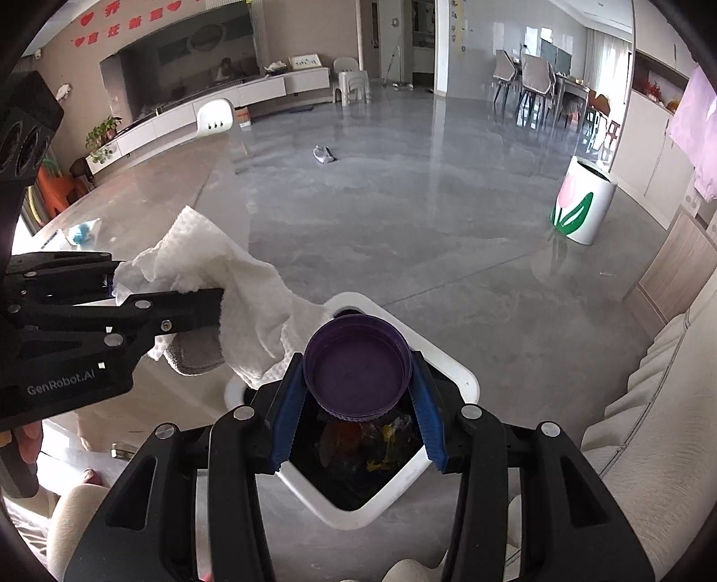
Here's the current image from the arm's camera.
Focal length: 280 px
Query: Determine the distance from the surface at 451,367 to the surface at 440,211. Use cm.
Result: ~82.9 centimeters
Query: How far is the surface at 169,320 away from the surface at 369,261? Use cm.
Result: ~73.0 centimeters
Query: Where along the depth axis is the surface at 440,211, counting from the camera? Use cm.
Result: ~96.8 centimeters
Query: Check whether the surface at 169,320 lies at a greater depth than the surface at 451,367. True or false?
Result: false
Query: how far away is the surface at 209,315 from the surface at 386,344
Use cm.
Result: ~8.2 centimeters
